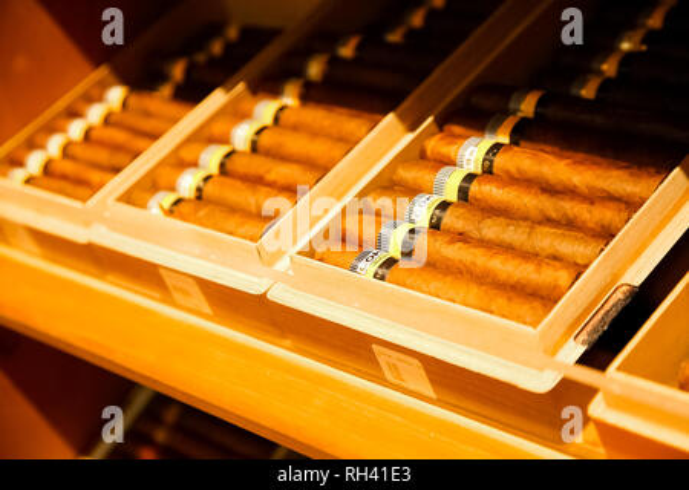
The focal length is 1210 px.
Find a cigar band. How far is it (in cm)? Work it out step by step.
Location: (427, 210)
Edge pixels: (404, 215), (450, 204)
Span in the image = √((450 - 404)² + (215 - 204)²) = 47 px
Real span ≈ 2.5 cm
Distance from the camera = focal length · real span / span in the image = 1210 · 2.5 / 47 = 64.4 cm
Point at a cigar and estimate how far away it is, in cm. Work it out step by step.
Location: (516, 198)
Edge pixels: (397, 170), (626, 219)
Span in the image = √((626 - 397)² + (219 - 170)²) = 234 px
Real span ≈ 12.4 cm
Distance from the camera = focal length · real span / span in the image = 1210 · 12.4 / 234 = 64.1 cm
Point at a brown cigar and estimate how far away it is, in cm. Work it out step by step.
Location: (501, 230)
Edge pixels: (366, 196), (599, 251)
Span in the image = √((599 - 366)² + (251 - 196)²) = 239 px
Real span ≈ 12.3 cm
Distance from the camera = focal length · real span / span in the image = 1210 · 12.3 / 239 = 62.3 cm
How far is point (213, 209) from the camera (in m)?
0.716
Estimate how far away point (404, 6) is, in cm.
81.8
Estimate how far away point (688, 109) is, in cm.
64.4
